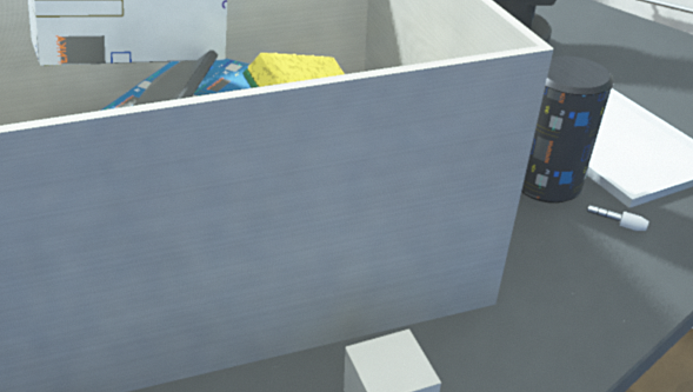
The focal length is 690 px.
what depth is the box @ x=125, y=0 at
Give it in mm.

485

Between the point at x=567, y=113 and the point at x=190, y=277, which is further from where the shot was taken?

point at x=567, y=113

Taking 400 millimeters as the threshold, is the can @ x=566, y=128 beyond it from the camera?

yes

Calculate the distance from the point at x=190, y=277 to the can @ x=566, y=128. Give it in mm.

352

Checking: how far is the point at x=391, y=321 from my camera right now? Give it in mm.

528

